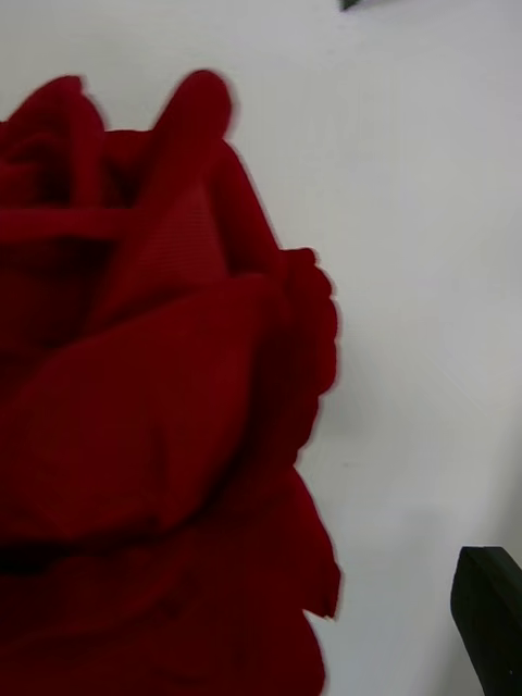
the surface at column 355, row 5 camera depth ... 0.10 meters
